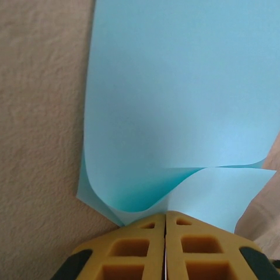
How far away is the paper at (204, 88) from the hand's fingertips?
a: 0.016m
b: 0.024m
c: 0.056m
d: 0.037m
c
